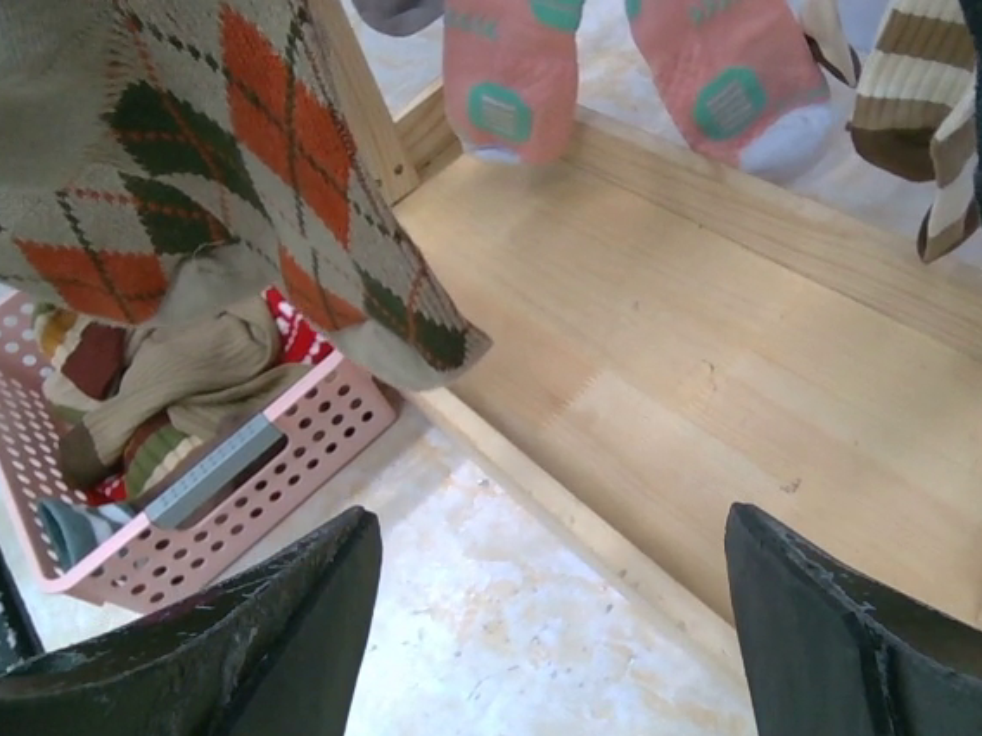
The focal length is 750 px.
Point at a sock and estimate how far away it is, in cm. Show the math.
Pixel: (721, 47)
Edge pixels: (668, 108), (804, 44)
Apparent size = √((804 - 668)² + (108 - 44)²) = 150 px
Real size ≈ 8.9 cm
Distance = focal length × real size / apparent size = 750 × 8.9 / 150 = 44.5 cm
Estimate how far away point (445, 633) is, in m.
0.404
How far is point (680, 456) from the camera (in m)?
0.418
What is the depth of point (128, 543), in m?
0.389
